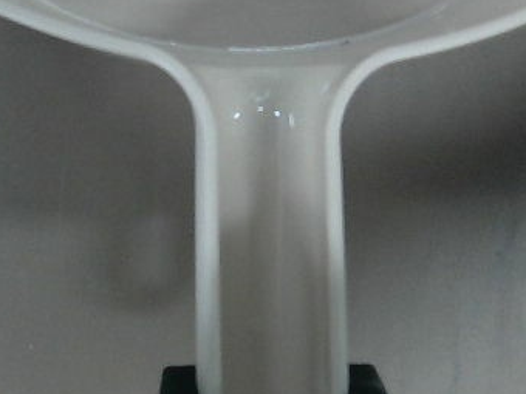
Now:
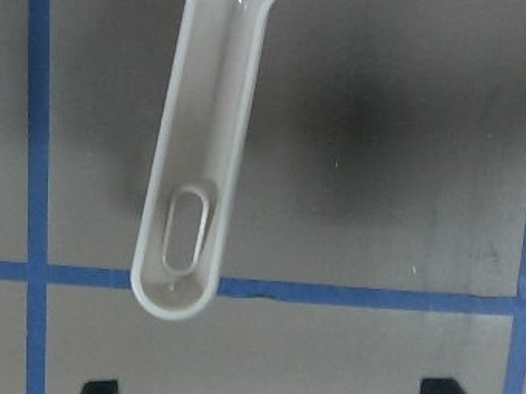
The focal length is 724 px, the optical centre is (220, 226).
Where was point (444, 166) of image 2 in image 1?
[464, 312]
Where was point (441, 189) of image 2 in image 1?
[463, 338]
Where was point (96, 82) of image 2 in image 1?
[32, 259]
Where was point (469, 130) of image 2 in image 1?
[490, 268]
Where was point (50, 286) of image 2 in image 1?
out of view
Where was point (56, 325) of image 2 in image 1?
out of view
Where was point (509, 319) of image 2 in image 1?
out of view
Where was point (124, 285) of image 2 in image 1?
out of view
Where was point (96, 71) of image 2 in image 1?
[31, 246]
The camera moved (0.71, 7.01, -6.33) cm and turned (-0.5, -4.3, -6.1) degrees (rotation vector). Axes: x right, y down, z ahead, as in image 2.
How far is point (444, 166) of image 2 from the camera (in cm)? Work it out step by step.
Same point in image 1: (464, 312)
Lens distortion: small
With the camera's turn undone = (464, 312) rotated by (0.5, 4.3, 6.1) degrees = (515, 337)
Disparity in y = 337 - 166 = 171 px
Pixels from centre = 337 - 226 = 111 px
Depth = (focal length · move down - pixels from centre · move ahead) / disparity = (724 · 7.01 - 111 · (-6.33)) / 171 = (5075.24 - (-702.63)) / 171 = 5777.87 / 171 = 33.8 cm
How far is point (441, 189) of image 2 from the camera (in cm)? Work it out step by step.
Same point in image 1: (463, 338)
Lens distortion: small
With the camera's turn undone = (463, 338) rotated by (0.5, 4.3, 6.1) degrees = (511, 363)
Disparity in y = 363 - 189 = 174 px
Pixels from centre = 363 - 226 = 137 px
Depth = (focal length · move down - pixels from centre · move ahead) / disparity = (724 · 7.01 - 137 · (-6.33)) / 174 = (5075.24 - (-867.21)) / 174 = 5942.45 / 174 = 34.2 cm
